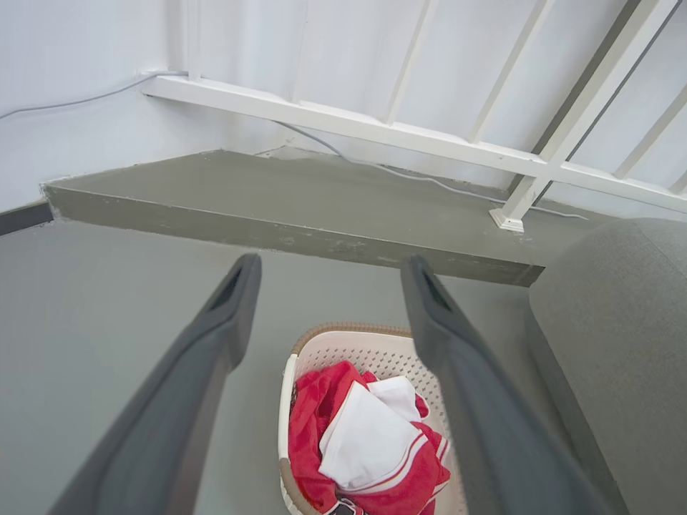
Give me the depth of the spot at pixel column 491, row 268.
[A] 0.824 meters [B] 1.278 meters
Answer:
A
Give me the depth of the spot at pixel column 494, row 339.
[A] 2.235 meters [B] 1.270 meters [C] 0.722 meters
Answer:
C
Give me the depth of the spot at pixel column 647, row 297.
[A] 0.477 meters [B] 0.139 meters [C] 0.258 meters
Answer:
A
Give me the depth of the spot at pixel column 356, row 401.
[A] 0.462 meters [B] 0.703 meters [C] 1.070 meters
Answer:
A
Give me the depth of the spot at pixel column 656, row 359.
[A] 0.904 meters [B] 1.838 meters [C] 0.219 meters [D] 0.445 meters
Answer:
D
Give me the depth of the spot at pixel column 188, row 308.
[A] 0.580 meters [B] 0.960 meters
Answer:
A
